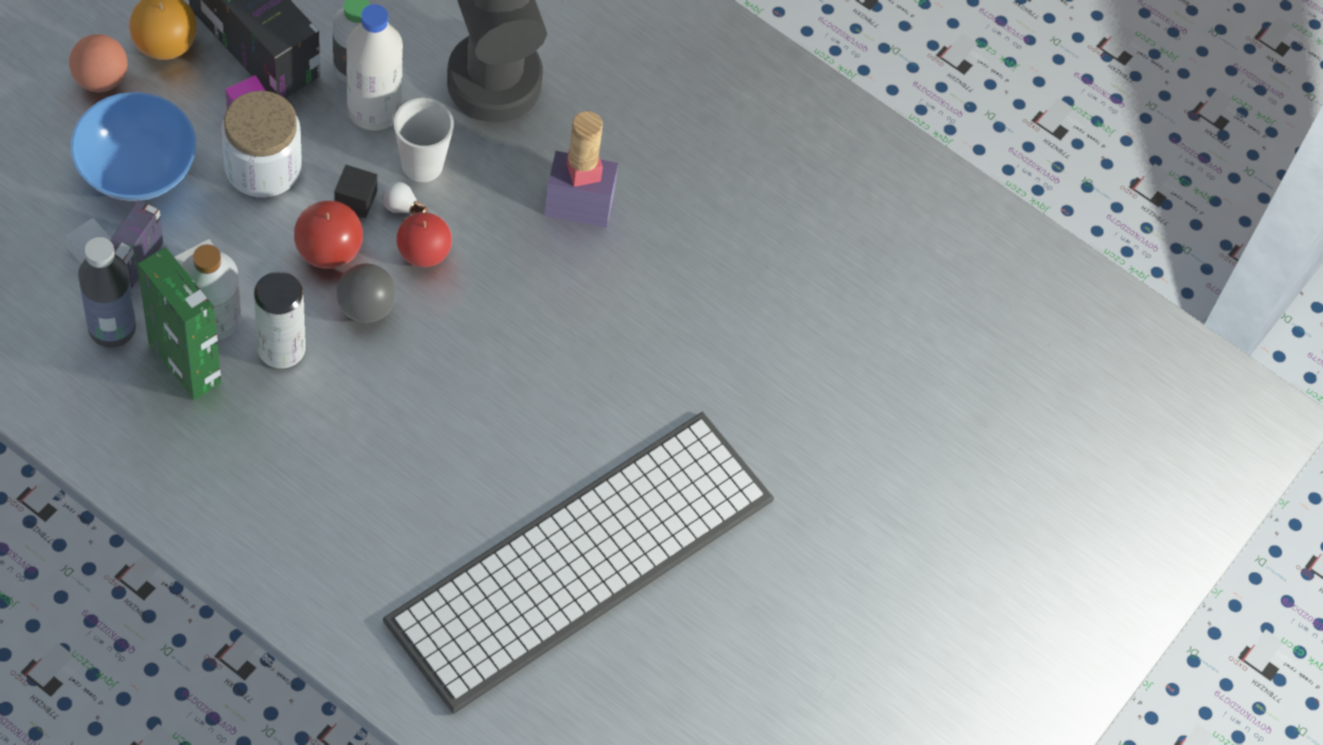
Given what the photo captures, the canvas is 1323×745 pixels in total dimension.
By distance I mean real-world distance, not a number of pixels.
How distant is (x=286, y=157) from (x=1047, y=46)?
1778mm

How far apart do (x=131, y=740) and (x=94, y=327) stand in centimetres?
98.4

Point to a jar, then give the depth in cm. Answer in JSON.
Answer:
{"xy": [261, 144], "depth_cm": 321.4}

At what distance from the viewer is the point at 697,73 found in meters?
3.433

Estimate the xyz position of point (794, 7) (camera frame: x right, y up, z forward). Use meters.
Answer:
(0.215, 0.591, 4.636)

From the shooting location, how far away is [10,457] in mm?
4143

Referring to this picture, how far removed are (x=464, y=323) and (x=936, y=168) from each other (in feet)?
1.972

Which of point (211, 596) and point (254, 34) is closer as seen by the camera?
point (211, 596)

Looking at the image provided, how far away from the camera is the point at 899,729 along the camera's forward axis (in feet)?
10.059

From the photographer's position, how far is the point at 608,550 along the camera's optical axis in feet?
10.214

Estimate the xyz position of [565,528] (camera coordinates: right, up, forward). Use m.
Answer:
(-0.104, -0.169, 3.121)

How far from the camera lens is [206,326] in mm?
3052

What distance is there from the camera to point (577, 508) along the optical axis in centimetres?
313.3

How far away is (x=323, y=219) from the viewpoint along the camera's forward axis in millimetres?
3210

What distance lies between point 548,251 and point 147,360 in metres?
0.472

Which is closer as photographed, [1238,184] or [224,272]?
[224,272]

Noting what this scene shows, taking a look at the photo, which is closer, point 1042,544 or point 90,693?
point 1042,544

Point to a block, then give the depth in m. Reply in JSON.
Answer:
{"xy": [580, 198], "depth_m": 3.274}

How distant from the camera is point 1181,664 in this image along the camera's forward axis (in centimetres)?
416.0
